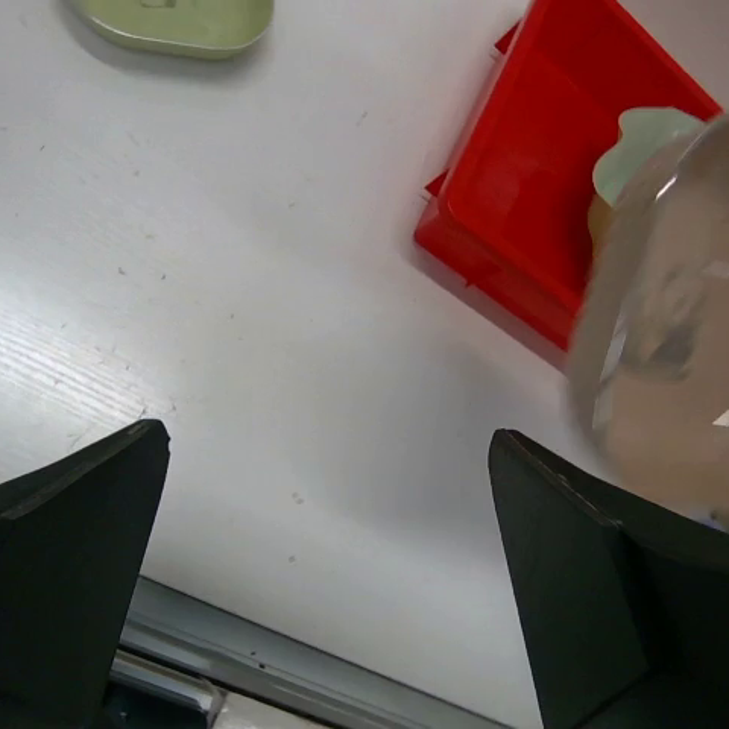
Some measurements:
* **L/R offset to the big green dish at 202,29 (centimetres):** left: 10.1
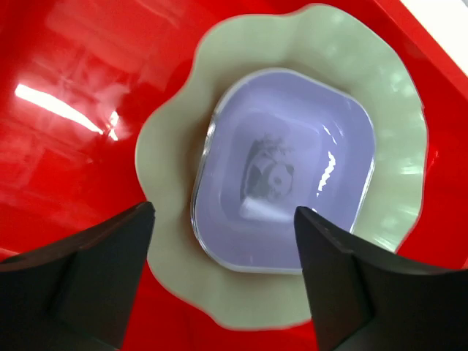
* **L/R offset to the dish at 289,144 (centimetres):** right: 5.2
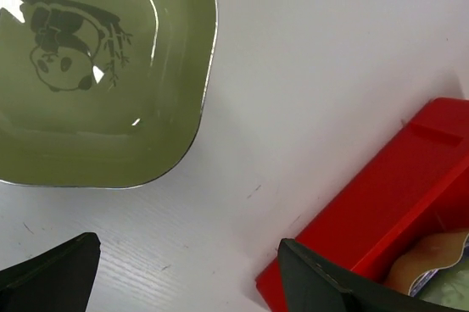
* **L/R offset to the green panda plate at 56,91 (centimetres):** left: 8.2
